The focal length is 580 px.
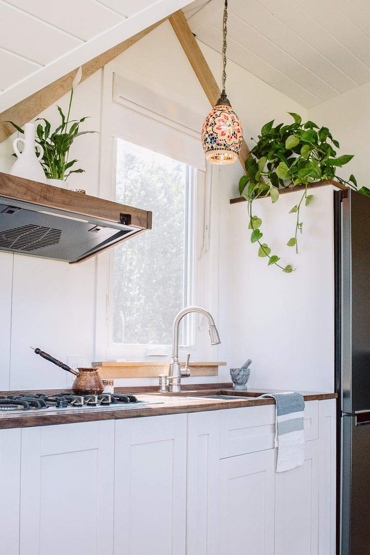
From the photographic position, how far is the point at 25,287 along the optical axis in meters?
2.29

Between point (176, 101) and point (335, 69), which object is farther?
point (335, 69)

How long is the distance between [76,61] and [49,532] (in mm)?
1437

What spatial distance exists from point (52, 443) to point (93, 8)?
125 cm

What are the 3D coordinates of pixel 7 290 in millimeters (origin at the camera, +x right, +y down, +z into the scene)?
(-678, 52, 2219)

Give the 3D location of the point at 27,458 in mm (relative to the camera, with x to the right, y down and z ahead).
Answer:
(-409, 469, 1478)

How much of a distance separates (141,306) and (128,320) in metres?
0.11

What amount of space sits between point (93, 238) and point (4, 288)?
1.27ft

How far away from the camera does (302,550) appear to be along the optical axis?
2.49 metres

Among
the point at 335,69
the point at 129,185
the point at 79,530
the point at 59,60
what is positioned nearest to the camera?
the point at 79,530

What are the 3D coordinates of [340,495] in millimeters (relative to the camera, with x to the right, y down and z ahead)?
(754, 1055, 2735)

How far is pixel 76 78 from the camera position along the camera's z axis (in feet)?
7.52

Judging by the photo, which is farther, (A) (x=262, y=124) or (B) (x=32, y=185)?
(A) (x=262, y=124)

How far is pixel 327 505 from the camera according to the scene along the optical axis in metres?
2.68

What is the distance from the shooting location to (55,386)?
232 cm

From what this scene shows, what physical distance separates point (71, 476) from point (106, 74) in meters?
1.87

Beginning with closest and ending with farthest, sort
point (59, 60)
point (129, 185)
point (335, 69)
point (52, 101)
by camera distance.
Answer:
point (59, 60) < point (52, 101) < point (129, 185) < point (335, 69)

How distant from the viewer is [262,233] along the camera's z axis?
10.7 feet

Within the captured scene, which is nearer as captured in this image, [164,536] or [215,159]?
[164,536]

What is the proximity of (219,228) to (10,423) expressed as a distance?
2.10 m

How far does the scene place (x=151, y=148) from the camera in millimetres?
2959

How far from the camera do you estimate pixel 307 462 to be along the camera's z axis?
8.42ft

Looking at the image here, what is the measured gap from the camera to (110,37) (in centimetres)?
189
